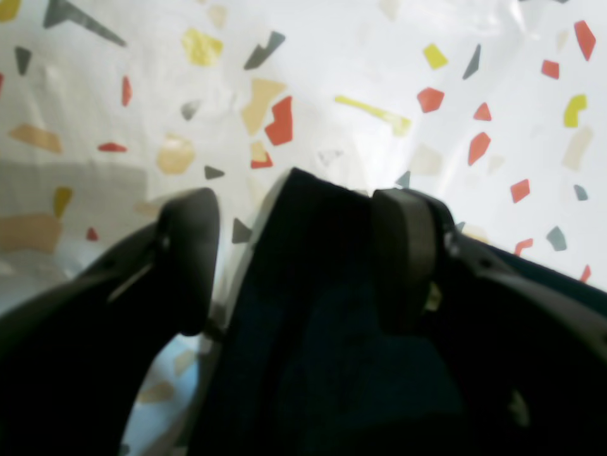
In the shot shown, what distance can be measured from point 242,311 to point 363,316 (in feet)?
0.139

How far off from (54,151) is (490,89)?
0.494ft

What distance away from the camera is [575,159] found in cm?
13.2

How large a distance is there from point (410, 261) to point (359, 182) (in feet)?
0.170

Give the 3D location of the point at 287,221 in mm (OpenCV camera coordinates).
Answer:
(-6, -2, 118)

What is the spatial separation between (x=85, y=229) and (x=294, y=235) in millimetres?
70

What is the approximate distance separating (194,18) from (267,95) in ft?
0.108

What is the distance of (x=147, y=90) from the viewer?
0.112 m

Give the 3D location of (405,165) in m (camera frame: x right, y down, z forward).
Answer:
(0.037, -0.022, 0.124)

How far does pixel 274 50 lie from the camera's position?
11.5 cm

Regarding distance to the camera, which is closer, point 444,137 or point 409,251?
point 409,251

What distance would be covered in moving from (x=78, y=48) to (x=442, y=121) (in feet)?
0.404

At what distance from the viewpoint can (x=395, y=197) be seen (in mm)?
89

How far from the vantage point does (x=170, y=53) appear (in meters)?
0.111

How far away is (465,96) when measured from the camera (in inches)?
4.86

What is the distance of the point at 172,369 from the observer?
0.124m

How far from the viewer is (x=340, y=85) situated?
0.118m

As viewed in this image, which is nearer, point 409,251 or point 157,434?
point 409,251

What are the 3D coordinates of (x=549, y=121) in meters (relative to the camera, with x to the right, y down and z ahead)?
(0.092, -0.040, 0.128)

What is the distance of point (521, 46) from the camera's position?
12.4cm
